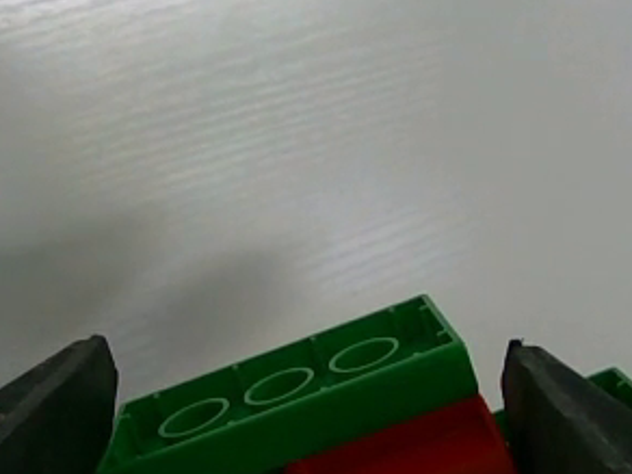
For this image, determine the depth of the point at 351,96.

24.9 centimetres

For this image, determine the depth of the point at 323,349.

14.6 centimetres

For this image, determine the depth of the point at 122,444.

13.7 centimetres

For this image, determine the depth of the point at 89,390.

13.5 centimetres

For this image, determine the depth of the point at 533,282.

30.6 centimetres

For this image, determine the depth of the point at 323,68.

24.3 centimetres

